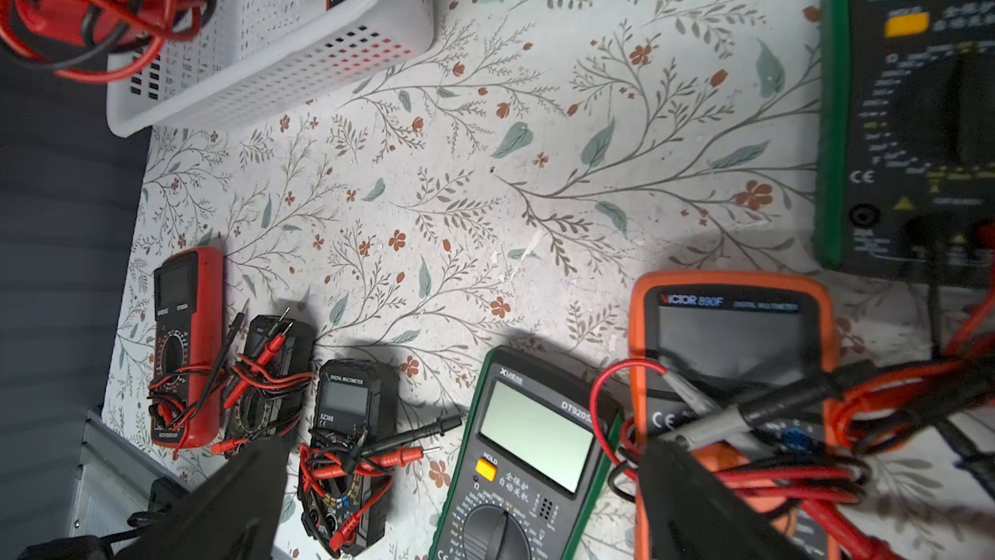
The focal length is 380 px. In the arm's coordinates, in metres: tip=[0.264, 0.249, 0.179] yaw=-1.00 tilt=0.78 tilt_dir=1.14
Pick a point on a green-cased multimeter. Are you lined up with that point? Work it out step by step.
Green-cased multimeter: pixel (530, 464)
Going straight down, the gripper lands at: (597, 371)
Offset right in the image: about -0.037 m
Offset up in the image: about -0.051 m
Image right, in the arm's axes = (cos(yaw), sin(yaw)) = (cos(-1.00), sin(-1.00)) = (0.540, -0.841)
Image up, in the arm's axes = (-sin(yaw), cos(yaw)) = (0.841, 0.540)
Move = offset right * image right + offset up * image up = -0.037 * (0.540, -0.841) + (-0.051) * (0.841, 0.540) = (-0.063, 0.004) m
New position = tip + move = (0.264, 0.249) + (-0.063, 0.004) = (0.201, 0.253) m
Distance to move = sqrt((-0.063)^2 + 0.004^2) = 0.063 m
Lined up (within 0.02 m)? 0.063 >= 0.02, so no
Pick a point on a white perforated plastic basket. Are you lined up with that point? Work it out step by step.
White perforated plastic basket: pixel (279, 50)
Going straight down, the gripper lands at: (597, 371)
Offset right in the image: about -0.182 m
Offset up in the image: about 0.202 m
Image right, in the arm's axes = (cos(yaw), sin(yaw)) = (cos(-1.00), sin(-1.00)) = (0.540, -0.841)
Image up, in the arm's axes = (-sin(yaw), cos(yaw)) = (0.841, 0.540)
Move = offset right * image right + offset up * image up = -0.182 * (0.540, -0.841) + 0.202 * (0.841, 0.540) = (0.072, 0.262) m
New position = tip + move = (0.264, 0.249) + (0.072, 0.262) = (0.336, 0.511) m
Distance to move = sqrt(0.072^2 + 0.262^2) = 0.272 m
Lined up (within 0.02 m)? 0.272 >= 0.02, so no
